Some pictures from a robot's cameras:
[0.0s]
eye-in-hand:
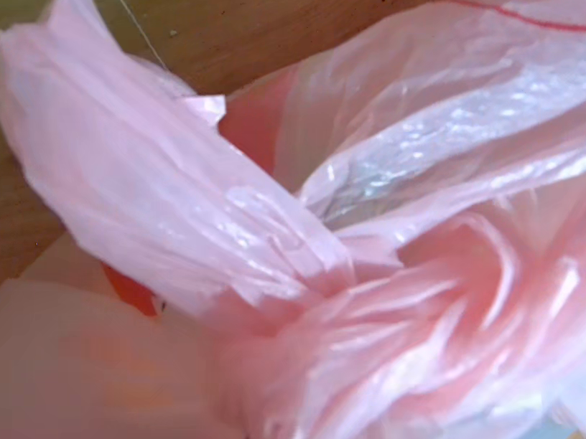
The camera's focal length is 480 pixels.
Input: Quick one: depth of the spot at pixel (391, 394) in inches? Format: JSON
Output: {"result_in": 3.4}
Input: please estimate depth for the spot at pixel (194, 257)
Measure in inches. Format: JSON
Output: {"result_in": 3.4}
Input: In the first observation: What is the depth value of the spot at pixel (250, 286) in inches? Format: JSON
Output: {"result_in": 3.5}
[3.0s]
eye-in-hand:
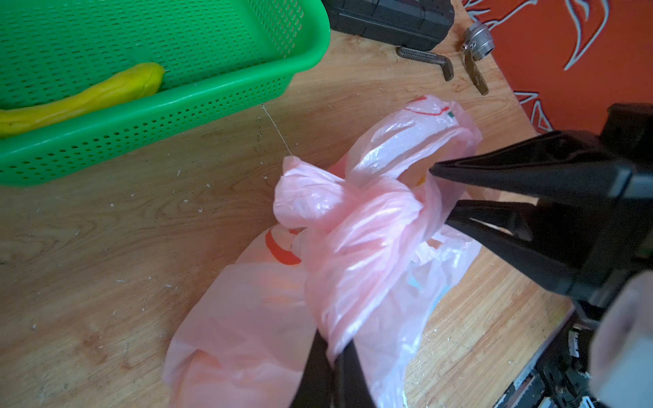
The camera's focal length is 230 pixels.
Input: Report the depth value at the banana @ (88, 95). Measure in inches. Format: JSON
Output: {"result_in": 8.3}
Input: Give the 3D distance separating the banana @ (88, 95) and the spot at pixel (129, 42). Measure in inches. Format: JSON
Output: {"result_in": 3.9}
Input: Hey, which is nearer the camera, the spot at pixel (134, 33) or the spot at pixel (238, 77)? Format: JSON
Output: {"result": "spot at pixel (238, 77)"}
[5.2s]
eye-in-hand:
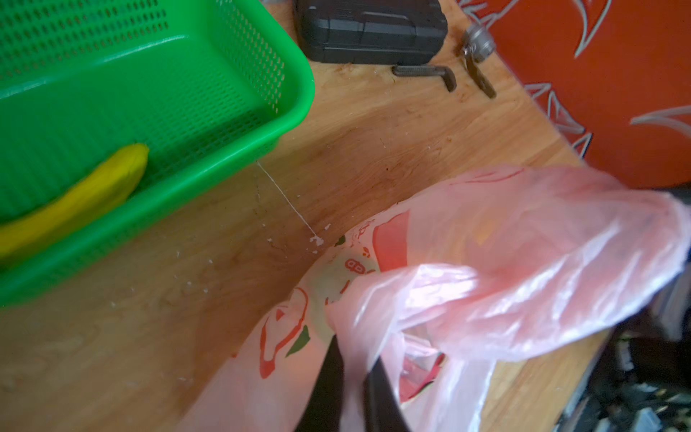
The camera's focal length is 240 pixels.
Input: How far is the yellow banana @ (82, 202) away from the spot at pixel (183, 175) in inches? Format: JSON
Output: {"result_in": 4.6}
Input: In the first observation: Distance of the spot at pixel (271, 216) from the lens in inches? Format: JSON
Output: {"result_in": 3.5}
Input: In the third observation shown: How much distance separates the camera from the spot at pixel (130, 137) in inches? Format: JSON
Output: {"result_in": 10.8}
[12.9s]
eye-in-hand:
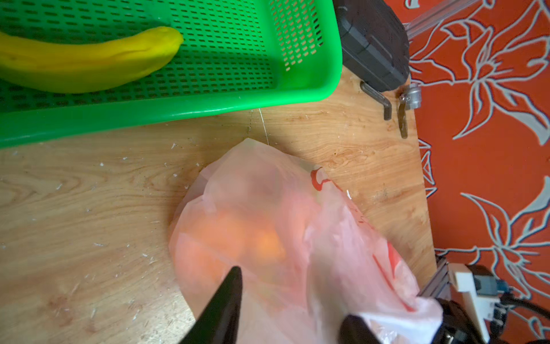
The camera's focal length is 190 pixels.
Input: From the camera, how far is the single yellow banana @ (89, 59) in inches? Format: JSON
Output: {"result_in": 6.2}
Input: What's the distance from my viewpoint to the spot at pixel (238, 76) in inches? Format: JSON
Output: {"result_in": 10.5}
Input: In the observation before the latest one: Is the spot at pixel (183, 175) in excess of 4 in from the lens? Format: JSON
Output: {"result": true}
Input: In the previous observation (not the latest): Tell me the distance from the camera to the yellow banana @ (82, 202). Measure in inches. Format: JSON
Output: {"result_in": 8.6}
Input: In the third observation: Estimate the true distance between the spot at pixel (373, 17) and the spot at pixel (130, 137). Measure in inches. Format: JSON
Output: {"result_in": 13.8}
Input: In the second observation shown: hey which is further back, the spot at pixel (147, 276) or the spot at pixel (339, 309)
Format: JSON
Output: {"result": "spot at pixel (147, 276)"}
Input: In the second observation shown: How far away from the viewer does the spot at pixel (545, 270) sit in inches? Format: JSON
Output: {"result_in": 5.0}
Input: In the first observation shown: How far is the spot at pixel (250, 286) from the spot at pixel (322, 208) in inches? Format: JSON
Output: {"result_in": 0.8}
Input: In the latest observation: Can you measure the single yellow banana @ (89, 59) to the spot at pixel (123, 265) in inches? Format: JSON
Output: {"result_in": 6.9}
